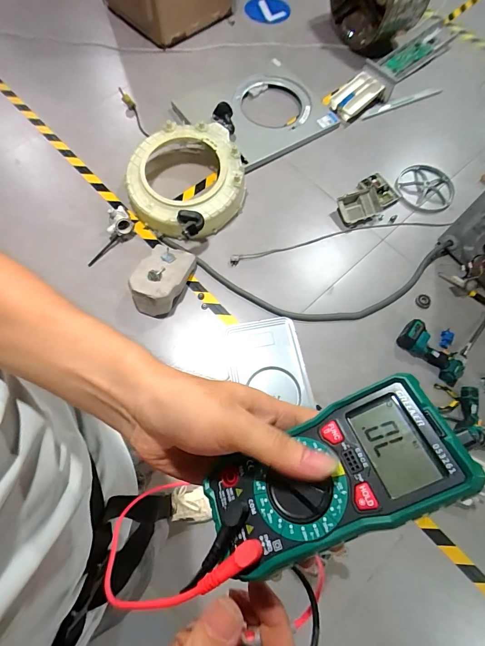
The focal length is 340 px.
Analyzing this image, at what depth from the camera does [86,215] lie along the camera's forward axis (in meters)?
1.566

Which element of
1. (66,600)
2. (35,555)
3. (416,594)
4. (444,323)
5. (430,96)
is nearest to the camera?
(35,555)

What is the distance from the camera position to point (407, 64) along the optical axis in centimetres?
179.5

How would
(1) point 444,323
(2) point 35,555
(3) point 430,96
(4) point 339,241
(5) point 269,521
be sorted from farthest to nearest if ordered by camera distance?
(3) point 430,96
(4) point 339,241
(1) point 444,323
(2) point 35,555
(5) point 269,521

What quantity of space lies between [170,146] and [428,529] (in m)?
1.920

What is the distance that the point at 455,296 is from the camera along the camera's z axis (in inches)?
56.69

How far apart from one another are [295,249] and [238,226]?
0.303 meters

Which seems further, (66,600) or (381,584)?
(381,584)

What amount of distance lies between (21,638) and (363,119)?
2120 mm

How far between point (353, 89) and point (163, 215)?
1.171 meters

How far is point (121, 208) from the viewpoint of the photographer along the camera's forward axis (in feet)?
4.999

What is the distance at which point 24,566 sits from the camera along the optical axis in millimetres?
235

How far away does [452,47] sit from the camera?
1.842 m

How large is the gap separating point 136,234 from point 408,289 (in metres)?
1.215

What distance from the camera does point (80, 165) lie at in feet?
5.435

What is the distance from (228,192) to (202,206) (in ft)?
0.408

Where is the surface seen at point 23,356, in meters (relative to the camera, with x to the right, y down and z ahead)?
(-0.157, 0.024, 0.244)

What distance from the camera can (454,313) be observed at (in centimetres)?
139.3

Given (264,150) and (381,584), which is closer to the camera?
(381,584)

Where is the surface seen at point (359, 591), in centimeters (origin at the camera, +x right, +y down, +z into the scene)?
(37.9, 86.9, 109.6)

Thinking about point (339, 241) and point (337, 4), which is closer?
point (339, 241)

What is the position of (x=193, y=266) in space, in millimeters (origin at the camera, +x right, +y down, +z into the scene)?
(-208, -237, 1436)

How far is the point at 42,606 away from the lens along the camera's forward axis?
266 mm
